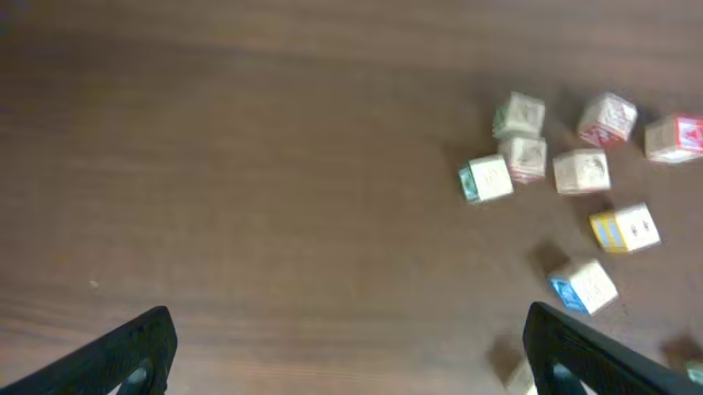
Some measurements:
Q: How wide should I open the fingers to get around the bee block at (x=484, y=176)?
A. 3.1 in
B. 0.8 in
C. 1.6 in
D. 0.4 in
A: C
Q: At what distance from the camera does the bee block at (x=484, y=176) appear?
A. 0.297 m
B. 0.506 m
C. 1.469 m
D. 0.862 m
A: A
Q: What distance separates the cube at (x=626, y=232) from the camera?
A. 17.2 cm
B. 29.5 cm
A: B
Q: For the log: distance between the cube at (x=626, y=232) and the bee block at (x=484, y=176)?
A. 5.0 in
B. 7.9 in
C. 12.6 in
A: A
